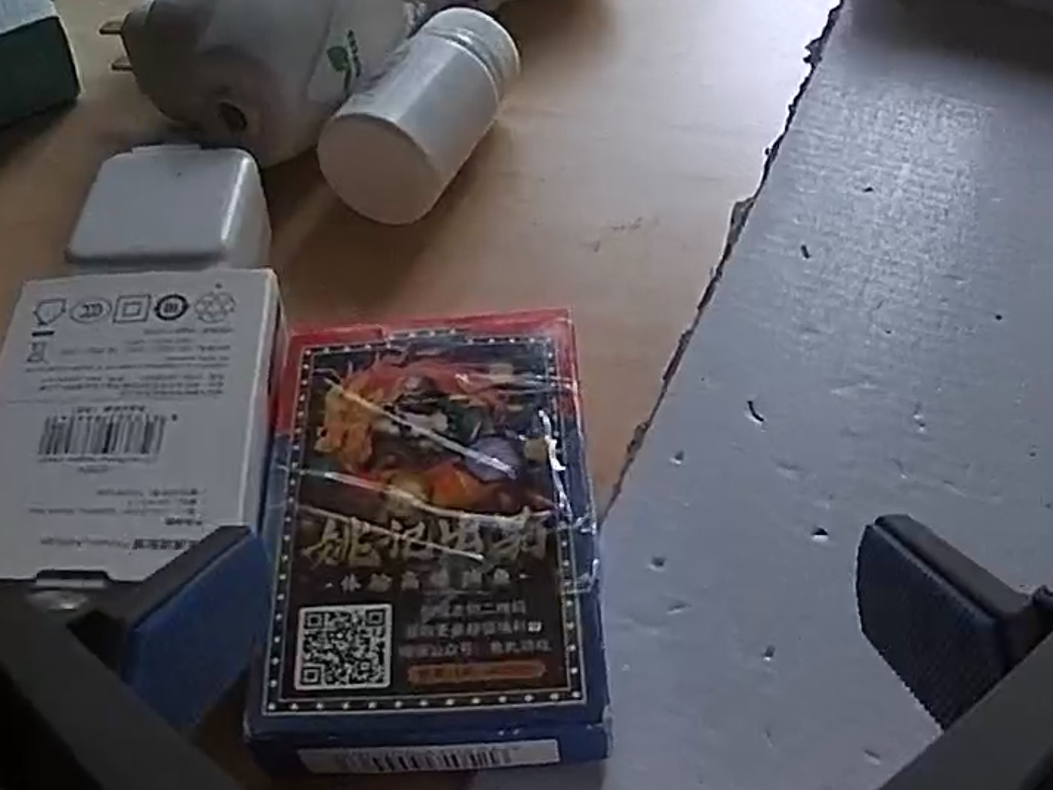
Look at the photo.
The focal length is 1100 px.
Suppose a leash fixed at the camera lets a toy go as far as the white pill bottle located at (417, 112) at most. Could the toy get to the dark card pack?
yes
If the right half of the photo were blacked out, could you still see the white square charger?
yes
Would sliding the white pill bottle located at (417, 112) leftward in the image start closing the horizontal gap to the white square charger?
yes
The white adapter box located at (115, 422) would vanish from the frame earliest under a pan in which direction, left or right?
right
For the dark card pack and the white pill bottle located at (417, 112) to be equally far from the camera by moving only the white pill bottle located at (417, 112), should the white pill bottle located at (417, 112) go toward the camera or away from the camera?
toward the camera
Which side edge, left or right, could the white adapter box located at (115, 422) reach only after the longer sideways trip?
right
